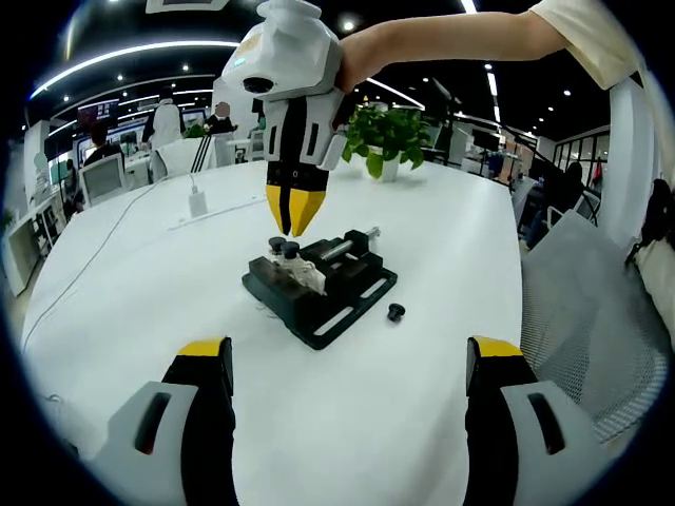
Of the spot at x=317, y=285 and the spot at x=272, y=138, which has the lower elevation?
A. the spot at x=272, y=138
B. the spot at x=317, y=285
B
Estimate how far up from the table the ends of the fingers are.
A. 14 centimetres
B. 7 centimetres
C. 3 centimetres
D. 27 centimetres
B
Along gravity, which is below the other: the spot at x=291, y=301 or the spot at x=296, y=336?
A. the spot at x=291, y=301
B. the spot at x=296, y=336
B
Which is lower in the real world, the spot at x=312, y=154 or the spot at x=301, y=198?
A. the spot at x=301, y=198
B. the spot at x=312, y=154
A
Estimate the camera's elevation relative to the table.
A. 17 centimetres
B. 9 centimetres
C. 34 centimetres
A
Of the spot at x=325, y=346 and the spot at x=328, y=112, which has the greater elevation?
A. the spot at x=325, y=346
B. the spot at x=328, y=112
B
